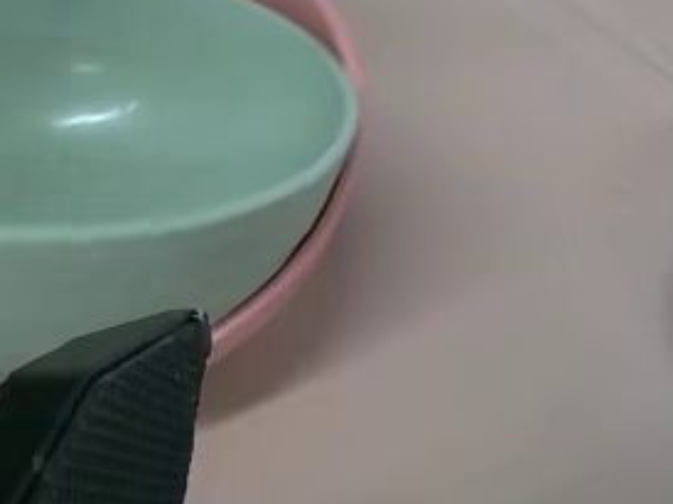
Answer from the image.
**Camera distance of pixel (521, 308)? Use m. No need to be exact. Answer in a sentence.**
The distance between the lens and pixel (521, 308) is 0.28 m.

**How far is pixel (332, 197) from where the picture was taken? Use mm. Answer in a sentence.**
From the viewpoint of this photo, pixel (332, 197) is 243 mm away.

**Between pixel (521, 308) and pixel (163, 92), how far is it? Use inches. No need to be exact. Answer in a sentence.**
Pixel (521, 308) lies at a distance from pixel (163, 92) of about 5 in.

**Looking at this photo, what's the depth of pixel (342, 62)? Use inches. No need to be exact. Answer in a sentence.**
The distance from the camera to pixel (342, 62) is 10 in.

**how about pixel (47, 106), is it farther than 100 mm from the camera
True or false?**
True

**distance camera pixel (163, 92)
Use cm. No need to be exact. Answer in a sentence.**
The depth of pixel (163, 92) is 28 cm.

